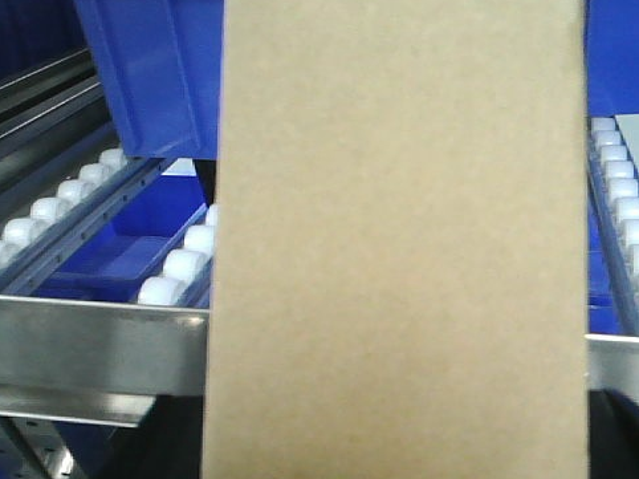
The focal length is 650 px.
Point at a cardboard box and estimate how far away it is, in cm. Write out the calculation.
Pixel: (399, 264)
Edge pixels: (214, 278), (585, 278)
Size in pixels = 585 - 214 = 371 px
True size ~ 4.8 cm
Distance from the camera = focal length * true size / size in pixels = 650 * 4.8 / 371 = 8.4 cm
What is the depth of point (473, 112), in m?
0.09
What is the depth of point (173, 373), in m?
0.38
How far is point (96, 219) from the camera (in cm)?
57.7
